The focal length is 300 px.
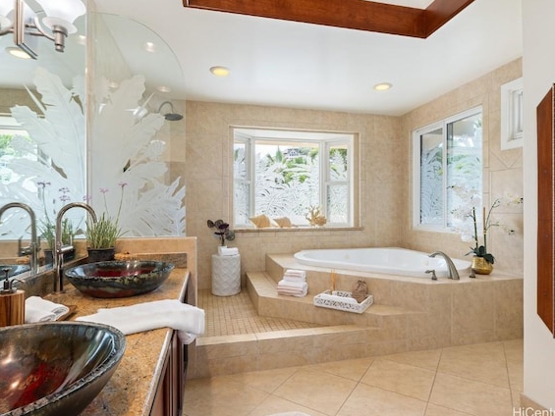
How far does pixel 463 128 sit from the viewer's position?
345 centimetres

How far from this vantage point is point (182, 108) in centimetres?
238

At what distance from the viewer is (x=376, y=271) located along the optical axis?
112 inches

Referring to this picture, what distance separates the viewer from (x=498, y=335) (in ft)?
8.58

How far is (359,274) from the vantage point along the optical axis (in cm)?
283

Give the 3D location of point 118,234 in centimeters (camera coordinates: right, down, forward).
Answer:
(-105, 18, 199)

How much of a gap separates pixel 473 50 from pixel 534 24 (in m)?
1.14

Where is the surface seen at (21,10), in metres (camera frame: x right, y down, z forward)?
(-0.94, -0.73, 1.11)

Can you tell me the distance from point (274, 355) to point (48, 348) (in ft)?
5.72

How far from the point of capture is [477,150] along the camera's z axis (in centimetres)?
322

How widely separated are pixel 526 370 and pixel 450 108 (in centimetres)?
284

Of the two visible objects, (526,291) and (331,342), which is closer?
(526,291)

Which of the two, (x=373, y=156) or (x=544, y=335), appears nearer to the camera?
(x=544, y=335)

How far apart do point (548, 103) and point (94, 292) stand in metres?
2.32

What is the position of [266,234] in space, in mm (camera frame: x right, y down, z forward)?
(-143, 360, 4008)

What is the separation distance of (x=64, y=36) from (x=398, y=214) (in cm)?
418

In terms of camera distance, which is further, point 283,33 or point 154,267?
point 283,33

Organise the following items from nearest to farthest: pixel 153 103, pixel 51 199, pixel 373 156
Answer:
pixel 51 199, pixel 153 103, pixel 373 156

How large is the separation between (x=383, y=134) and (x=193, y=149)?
2.68 metres

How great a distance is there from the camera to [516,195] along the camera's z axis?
107 inches

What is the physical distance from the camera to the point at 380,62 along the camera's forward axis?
281 centimetres

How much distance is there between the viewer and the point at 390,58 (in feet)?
8.96

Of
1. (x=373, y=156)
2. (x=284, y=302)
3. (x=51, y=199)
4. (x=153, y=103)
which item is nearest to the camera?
(x=51, y=199)
